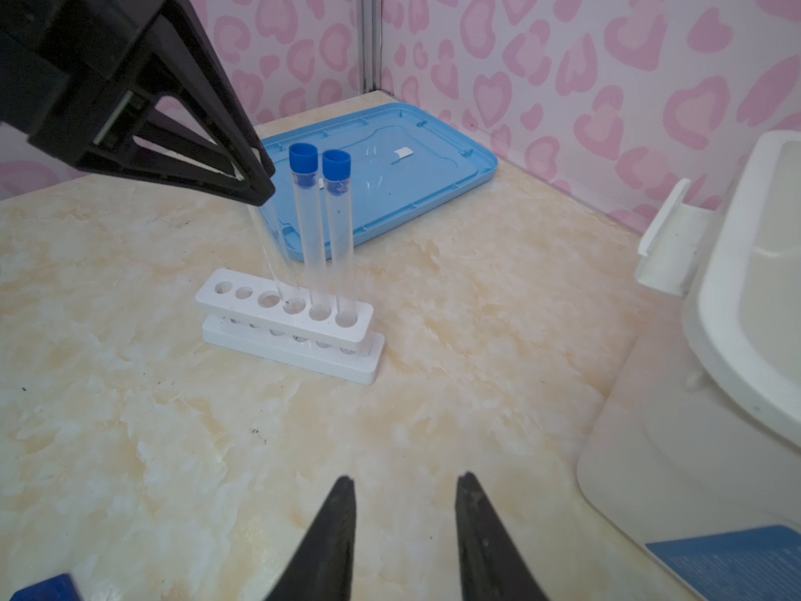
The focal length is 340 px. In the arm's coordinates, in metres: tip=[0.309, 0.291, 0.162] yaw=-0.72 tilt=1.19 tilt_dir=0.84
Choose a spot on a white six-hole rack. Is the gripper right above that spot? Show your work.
White six-hole rack: pixel (290, 321)
Spot straight below the gripper: (390, 560)
Gap right in the image ~ -0.081 m
Gap up in the image ~ 0.134 m
Image right, in the arm's axes = (cos(yaw), sin(yaw)) = (cos(-0.72), sin(-0.72)) = (0.752, -0.659)
Image up, in the arm's axes = (-sin(yaw), cos(yaw)) = (0.659, 0.752)
Move = gap right * image right + gap up * image up = -0.081 * (0.752, -0.659) + 0.134 * (0.659, 0.752) = (0.027, 0.154) m
New position = tip + move = (0.309, 0.291) + (0.027, 0.154) = (0.336, 0.445) m
Length of the move = sqrt(0.027**2 + 0.154**2) = 0.156 m
Lined up (within 0.02 m)? 0.156 >= 0.02, so no
